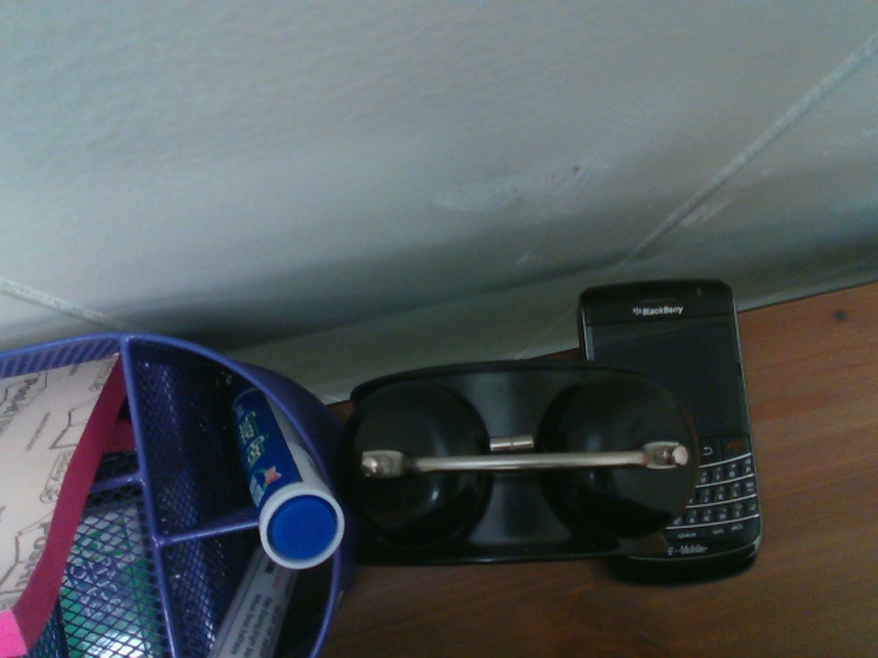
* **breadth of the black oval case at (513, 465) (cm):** 5.1
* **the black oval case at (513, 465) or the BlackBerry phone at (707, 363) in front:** black oval case
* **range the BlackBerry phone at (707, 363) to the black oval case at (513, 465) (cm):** 13.8
